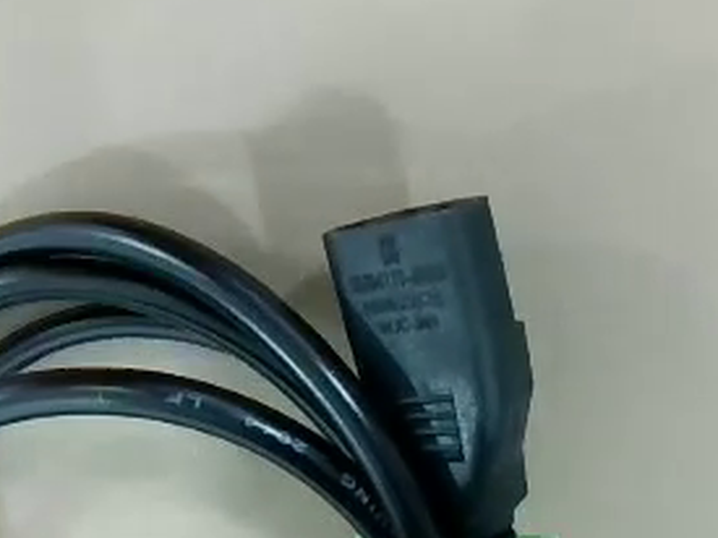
Give the 3D distance separating pixel [335, 79] and pixel [144, 238]. Report lengths in cm. Number only.

4

What's the depth of pixel [596, 299] in this frame? Report lengths in cm. Number only.

15

Depth to pixel [646, 372], please. Report lengths in cm. Number only.

15

If I'm looking through this camera, how far away is pixel [458, 131]? Report lengths in cm. Number only.

15

